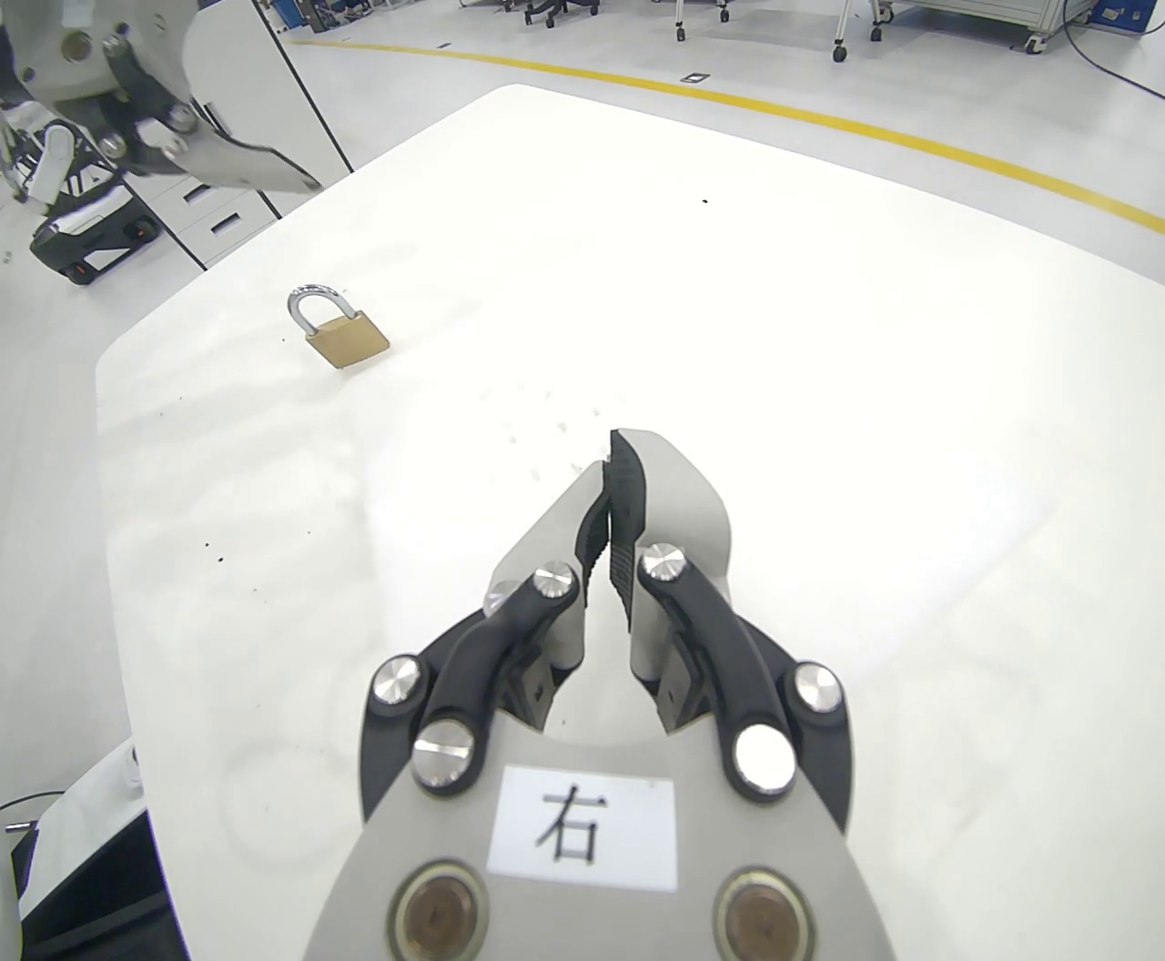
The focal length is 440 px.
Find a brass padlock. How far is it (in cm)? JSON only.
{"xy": [349, 338], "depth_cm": 30.5}
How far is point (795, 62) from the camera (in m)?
1.947
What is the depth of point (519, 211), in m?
0.369
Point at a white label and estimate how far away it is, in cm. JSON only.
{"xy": [560, 825], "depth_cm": 5.1}
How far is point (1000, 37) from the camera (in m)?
1.741
